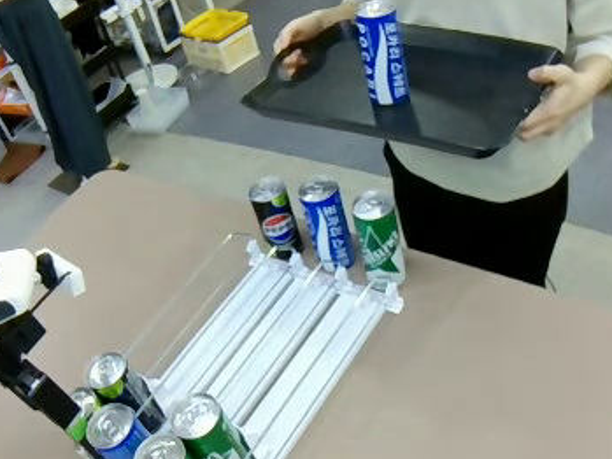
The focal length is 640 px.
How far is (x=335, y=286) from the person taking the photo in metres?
0.836

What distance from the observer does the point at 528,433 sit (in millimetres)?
623

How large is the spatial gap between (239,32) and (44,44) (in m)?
1.263

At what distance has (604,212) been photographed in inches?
81.15

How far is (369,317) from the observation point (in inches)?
30.88

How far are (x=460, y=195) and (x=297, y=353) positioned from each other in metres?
0.433

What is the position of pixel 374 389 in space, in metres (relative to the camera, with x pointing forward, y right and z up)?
(0.711, 0.079, -0.184)

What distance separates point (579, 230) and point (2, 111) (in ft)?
9.618

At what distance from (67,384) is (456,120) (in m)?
0.626

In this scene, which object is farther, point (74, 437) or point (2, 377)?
point (74, 437)

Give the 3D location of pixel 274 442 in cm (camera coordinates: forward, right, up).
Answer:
(68.1, -3.6, -23.7)

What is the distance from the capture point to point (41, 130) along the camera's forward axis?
3417 mm

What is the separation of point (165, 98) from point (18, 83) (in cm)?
78.3

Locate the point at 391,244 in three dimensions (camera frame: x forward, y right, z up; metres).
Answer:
(0.771, 0.105, -0.017)

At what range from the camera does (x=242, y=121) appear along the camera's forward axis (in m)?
2.997

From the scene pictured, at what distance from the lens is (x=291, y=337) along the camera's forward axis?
79.3cm

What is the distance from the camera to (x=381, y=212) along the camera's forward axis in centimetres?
74.2

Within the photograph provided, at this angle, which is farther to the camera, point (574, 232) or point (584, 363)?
point (574, 232)

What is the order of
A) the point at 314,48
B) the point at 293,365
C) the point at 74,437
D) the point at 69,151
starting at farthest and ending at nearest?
the point at 69,151 → the point at 314,48 → the point at 293,365 → the point at 74,437

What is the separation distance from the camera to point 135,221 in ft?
3.515

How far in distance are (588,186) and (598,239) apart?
0.278 metres

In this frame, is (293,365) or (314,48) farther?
(314,48)

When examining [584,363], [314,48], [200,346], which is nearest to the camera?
[584,363]
